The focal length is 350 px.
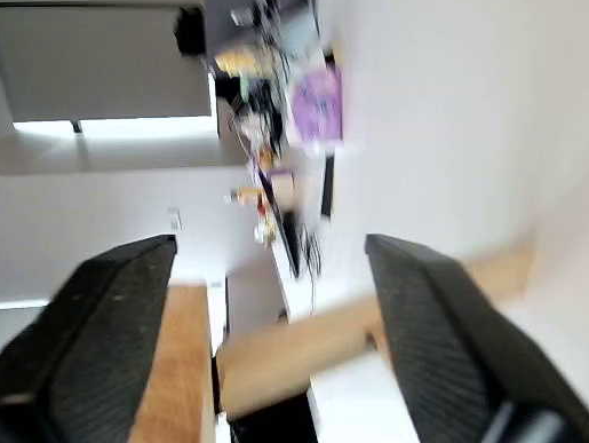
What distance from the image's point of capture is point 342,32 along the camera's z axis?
0.524 metres

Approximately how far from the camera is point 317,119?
1.829ft

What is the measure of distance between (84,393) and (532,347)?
7.6 cm

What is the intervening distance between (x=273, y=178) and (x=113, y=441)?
885 mm

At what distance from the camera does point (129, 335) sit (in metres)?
0.073

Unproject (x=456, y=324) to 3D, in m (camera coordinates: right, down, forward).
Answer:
(0.028, 0.018, 0.061)

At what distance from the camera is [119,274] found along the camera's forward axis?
6.9 centimetres

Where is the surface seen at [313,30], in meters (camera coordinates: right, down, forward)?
(0.036, -0.360, 0.661)

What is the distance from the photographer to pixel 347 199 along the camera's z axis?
55.1cm

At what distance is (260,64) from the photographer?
1115mm

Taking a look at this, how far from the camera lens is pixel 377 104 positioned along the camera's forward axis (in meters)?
0.427

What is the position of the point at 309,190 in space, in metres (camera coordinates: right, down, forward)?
(0.033, -0.070, 0.786)

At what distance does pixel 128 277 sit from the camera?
0.072 metres

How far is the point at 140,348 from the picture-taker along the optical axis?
0.253ft
